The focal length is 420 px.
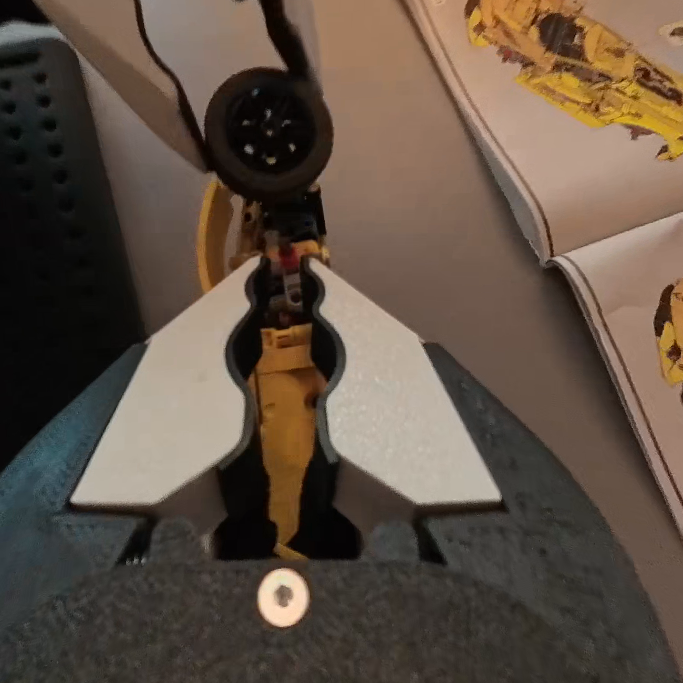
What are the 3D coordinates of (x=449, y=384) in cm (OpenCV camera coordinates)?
(2.0, 0.8, 8.9)

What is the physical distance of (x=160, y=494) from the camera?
6.4 cm

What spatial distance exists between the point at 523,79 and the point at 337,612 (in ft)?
1.17

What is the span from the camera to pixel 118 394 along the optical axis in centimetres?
7.9

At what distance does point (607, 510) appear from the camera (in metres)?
0.27

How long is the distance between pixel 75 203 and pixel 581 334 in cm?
33.4

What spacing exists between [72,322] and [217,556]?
0.559ft

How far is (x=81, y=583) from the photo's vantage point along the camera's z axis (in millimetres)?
50

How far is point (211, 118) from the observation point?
0.12m

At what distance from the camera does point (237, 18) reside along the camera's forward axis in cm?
30.5

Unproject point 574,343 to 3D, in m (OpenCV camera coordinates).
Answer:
(0.139, -0.002, 0.282)

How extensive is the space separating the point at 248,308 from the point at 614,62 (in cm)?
35.3

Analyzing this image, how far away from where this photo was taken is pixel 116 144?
282 mm

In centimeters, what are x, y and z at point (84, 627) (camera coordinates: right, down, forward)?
(-2.9, 3.1, 4.7)

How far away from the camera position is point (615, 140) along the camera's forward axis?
0.952 feet

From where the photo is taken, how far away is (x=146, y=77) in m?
0.11
